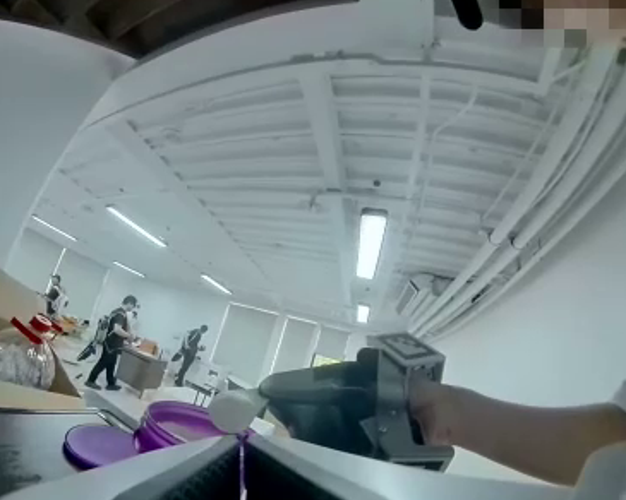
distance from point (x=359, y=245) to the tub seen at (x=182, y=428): 2.16 metres.
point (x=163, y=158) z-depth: 2.29 metres.
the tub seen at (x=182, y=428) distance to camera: 0.28 metres.
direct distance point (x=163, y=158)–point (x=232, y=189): 0.76 metres.
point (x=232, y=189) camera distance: 2.62 metres.
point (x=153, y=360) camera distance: 3.35 metres.
